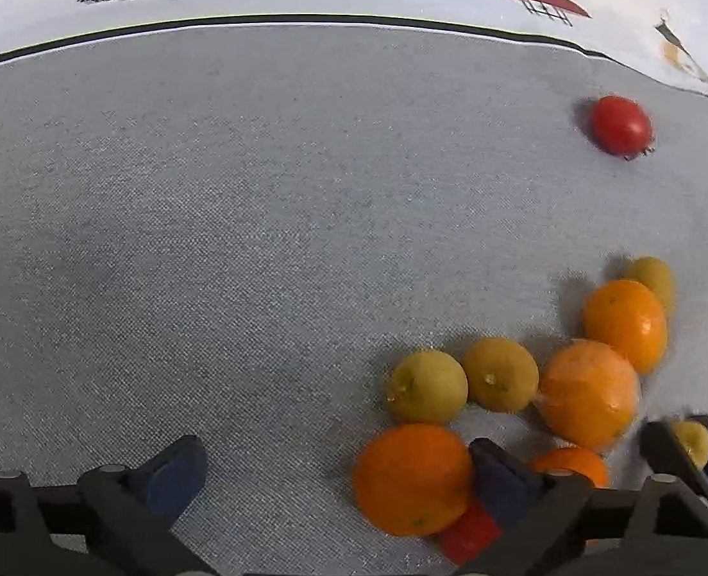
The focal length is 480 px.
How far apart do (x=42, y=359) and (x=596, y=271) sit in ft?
0.739

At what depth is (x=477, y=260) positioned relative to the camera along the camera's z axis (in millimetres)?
182

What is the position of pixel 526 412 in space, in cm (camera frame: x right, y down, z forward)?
(6.5, 4.5, 16.6)

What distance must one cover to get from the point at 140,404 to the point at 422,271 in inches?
4.35

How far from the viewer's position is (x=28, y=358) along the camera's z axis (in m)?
0.141

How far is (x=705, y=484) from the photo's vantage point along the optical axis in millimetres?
137

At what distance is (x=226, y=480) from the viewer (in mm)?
142

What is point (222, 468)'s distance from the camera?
0.143 metres

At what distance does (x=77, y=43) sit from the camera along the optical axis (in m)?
0.183

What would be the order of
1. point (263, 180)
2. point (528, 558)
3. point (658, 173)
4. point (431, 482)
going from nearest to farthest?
point (528, 558)
point (431, 482)
point (263, 180)
point (658, 173)

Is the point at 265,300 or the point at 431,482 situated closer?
the point at 431,482

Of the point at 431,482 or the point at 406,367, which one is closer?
the point at 431,482

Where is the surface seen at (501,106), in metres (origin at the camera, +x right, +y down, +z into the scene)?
(0.070, -0.087, 0.209)

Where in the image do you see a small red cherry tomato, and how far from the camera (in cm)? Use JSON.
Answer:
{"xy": [471, 537], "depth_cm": 13.2}

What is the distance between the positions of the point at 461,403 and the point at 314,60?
15.7 centimetres

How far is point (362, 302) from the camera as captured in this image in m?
0.169

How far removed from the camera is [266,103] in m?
0.187

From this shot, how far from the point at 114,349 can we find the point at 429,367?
0.348 feet
